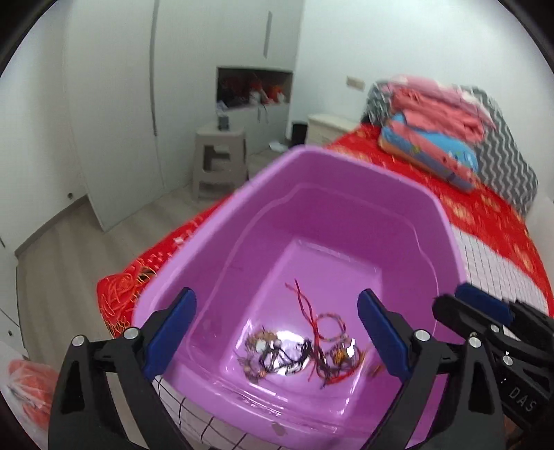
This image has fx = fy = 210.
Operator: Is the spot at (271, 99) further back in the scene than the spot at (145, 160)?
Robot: yes
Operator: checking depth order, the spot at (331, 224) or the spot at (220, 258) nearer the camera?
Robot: the spot at (220, 258)
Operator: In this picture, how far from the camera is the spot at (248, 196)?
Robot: 21.0cm
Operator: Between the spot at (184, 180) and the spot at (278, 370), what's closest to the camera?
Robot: the spot at (278, 370)
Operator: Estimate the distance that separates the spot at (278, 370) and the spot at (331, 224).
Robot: 26.9cm
